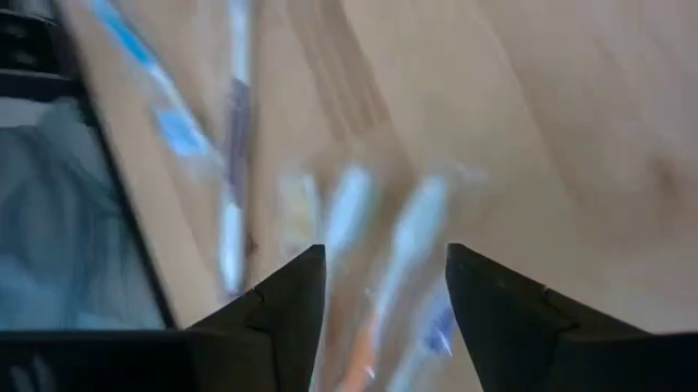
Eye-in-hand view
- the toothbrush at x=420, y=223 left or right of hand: Right.
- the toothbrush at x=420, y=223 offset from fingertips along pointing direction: 0.02 meters.
